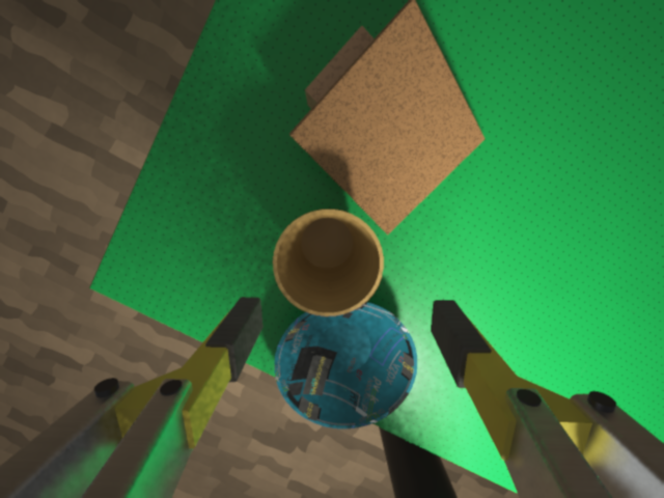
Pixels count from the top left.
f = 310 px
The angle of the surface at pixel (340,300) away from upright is 8 degrees.
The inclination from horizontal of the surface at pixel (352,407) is 44 degrees.
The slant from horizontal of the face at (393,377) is 44 degrees.
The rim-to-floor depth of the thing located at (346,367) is 0.039 m.
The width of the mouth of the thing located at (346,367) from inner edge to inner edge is 0.146 m.
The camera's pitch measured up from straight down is 12 degrees.
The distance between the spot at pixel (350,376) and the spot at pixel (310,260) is 0.151 m.
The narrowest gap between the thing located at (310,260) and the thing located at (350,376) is 0.015 m.
